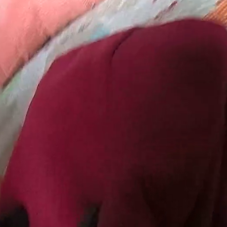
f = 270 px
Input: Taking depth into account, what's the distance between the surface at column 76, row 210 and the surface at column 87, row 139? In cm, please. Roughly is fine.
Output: approx. 4 cm
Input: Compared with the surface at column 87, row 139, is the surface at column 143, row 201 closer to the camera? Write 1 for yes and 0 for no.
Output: 1
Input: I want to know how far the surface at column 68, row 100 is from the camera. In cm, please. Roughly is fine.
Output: approx. 19 cm
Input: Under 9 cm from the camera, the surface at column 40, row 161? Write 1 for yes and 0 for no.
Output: 0
